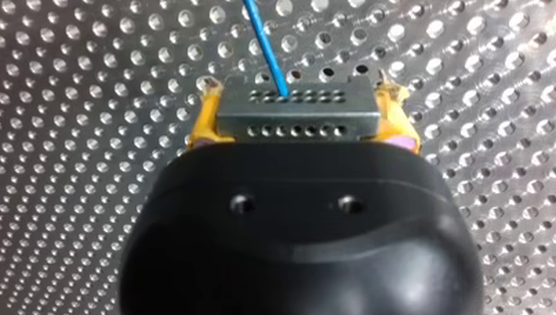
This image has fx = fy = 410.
### Please identify which of point 173,22 and the grey connector seen at 298,118 is nearest the camera.
the grey connector seen at 298,118

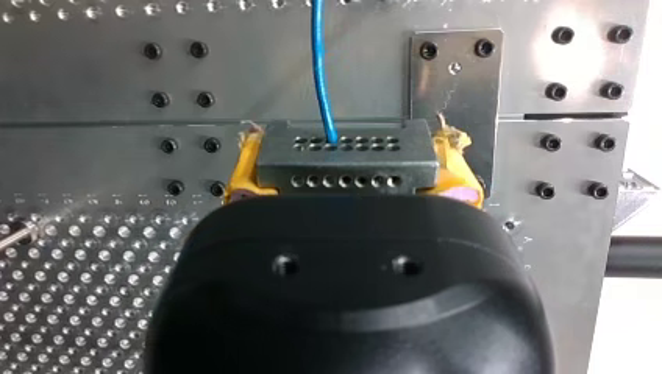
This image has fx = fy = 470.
### Please identify which of point 167,165 and point 330,39 is nearest the camera.
point 330,39

